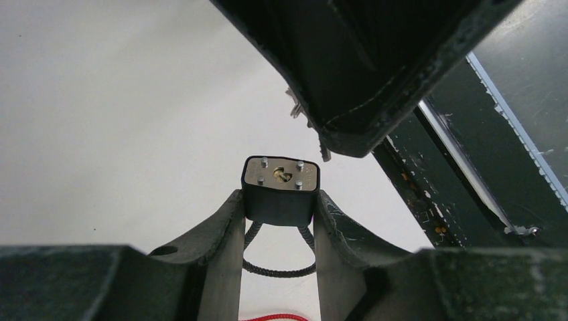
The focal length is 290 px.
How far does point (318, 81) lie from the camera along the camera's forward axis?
64 mm

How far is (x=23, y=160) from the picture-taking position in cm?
35.4

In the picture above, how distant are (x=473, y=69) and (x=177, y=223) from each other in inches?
15.23

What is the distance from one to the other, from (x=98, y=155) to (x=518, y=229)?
1.654ft

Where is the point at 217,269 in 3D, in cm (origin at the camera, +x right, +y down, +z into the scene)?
(-1.7, 2.7, 7.3)

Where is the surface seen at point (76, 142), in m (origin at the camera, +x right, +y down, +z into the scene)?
(-0.257, -0.023, 0.349)

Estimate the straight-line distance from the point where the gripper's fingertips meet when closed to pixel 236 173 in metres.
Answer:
0.202

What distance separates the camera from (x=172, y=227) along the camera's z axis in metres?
0.353

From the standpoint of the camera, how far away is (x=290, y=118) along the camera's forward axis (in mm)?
335

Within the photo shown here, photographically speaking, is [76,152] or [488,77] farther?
[76,152]

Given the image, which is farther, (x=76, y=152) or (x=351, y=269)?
(x=76, y=152)

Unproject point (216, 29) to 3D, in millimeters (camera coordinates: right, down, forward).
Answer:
(-80, -151, 329)

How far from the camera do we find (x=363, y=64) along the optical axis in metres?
0.052

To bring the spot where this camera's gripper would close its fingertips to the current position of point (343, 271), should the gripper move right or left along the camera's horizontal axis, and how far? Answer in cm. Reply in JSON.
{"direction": "right", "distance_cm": 1.7}

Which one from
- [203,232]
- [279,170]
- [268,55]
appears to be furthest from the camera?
[279,170]

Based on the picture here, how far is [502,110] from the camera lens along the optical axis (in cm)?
31.7

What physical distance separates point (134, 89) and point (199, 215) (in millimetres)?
169

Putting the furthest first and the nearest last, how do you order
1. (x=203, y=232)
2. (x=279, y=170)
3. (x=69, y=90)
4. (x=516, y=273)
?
(x=69, y=90)
(x=279, y=170)
(x=203, y=232)
(x=516, y=273)

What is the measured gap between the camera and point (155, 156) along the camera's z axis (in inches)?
13.61

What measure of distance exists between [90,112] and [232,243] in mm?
343

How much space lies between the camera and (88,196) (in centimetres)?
35.4

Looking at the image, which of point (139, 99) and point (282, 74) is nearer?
point (282, 74)

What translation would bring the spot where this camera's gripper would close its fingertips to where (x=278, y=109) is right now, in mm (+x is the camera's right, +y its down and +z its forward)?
(-7, -78, 185)

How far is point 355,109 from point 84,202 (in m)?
0.401

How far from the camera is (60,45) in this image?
1.112 ft

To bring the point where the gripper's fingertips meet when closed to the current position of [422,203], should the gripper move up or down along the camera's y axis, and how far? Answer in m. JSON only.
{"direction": "down", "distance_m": 0.033}

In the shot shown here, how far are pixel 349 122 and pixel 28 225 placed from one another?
460 millimetres
